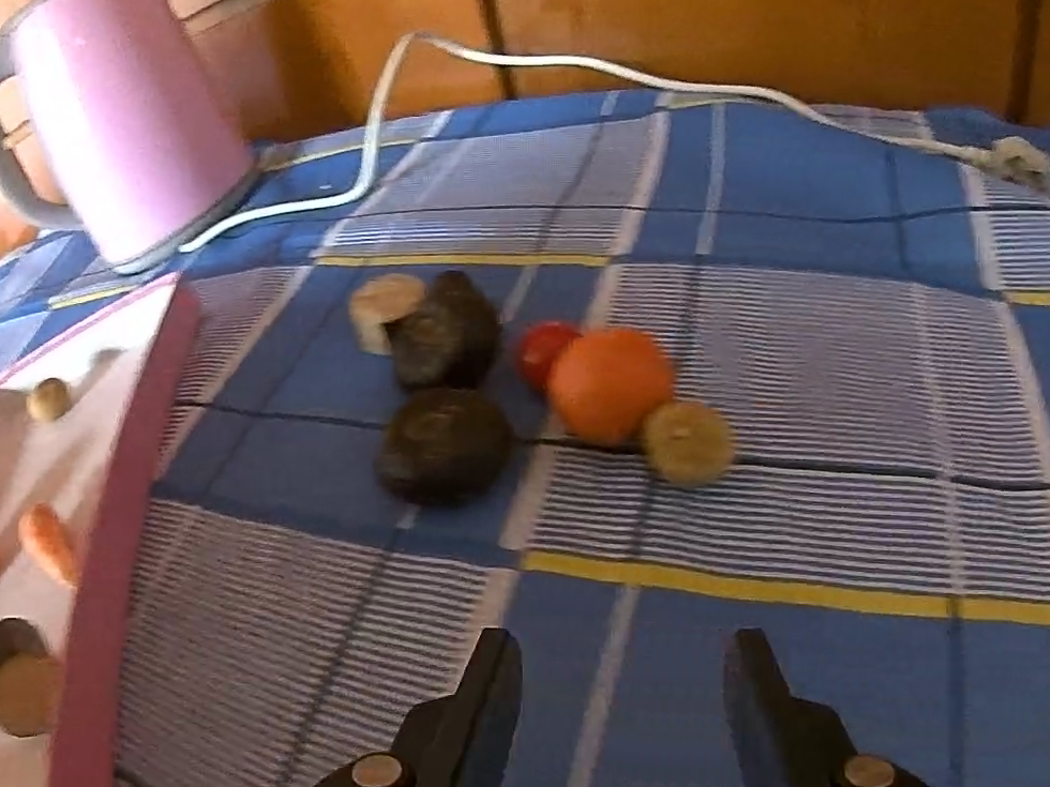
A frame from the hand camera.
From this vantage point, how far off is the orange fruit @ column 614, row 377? It's 20cm away.
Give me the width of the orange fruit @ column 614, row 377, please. Something like 4cm.
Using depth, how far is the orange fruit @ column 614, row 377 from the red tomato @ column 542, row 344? It's about 4cm.
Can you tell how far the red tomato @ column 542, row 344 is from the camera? Roughly 23cm.
